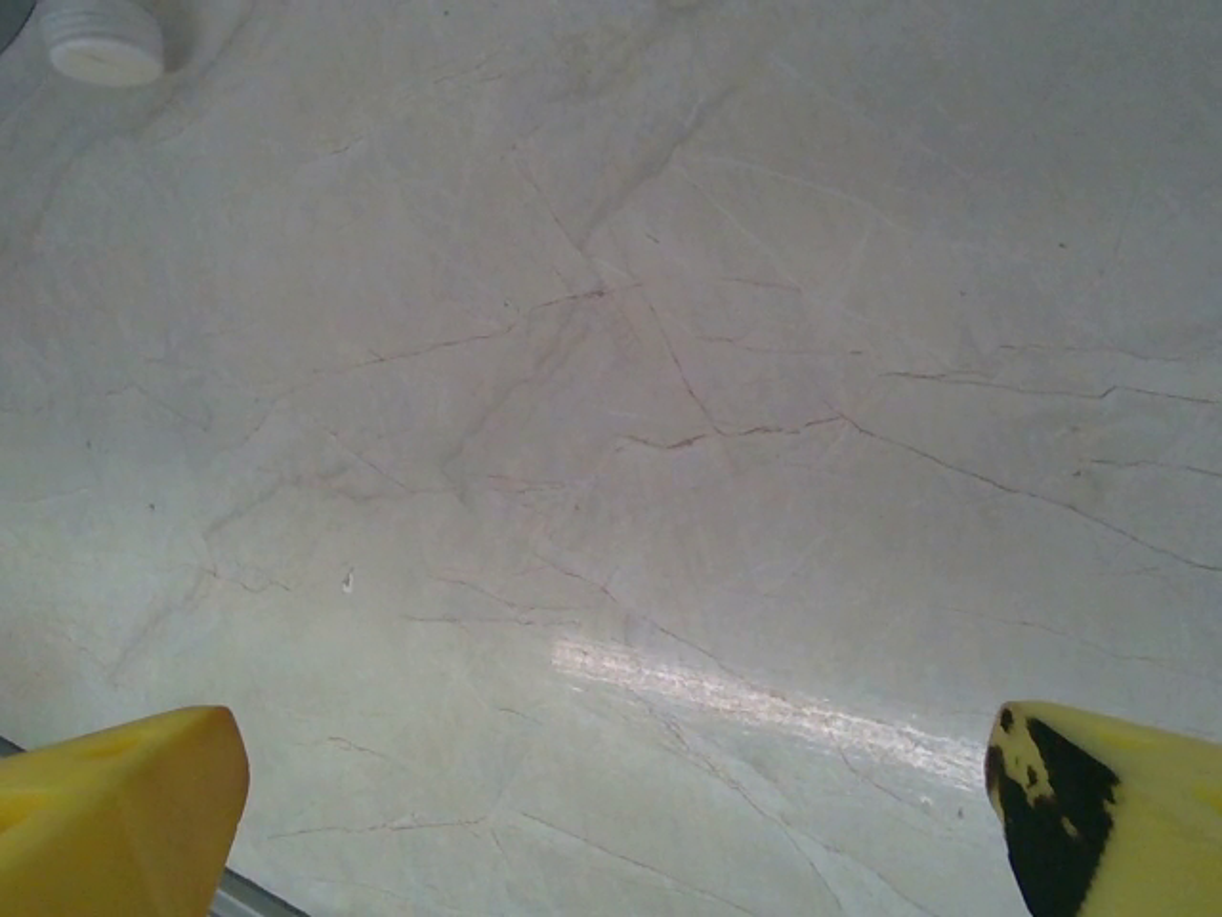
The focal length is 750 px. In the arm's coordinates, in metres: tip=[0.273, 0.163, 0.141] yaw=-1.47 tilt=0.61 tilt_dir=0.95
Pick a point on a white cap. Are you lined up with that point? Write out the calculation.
White cap: pixel (107, 48)
Going straight down, the gripper lands at: (831, 557)
Offset right in the picture ≈ -0.260 m
Offset up in the picture ≈ 0.180 m
Picture right, in the arm's axes = (cos(yaw), sin(yaw)) = (cos(-1.47), sin(-1.47)) = (0.101, -0.995)
Picture up, in the arm's axes = (-sin(yaw), cos(yaw)) = (0.995, 0.101)
Move = offset right × picture right + offset up × picture up = -0.260 × (0.101, -0.995) + 0.180 × (0.995, 0.101) = (0.153, 0.277) m
Target = tip + move = (0.273, 0.163) + (0.153, 0.277) = (0.426, 0.440) m
Distance to move = √(0.153² + 0.277²) = 0.316 m
Lined up (within 0.02 m)? 0.316 ≥ 0.02, so no
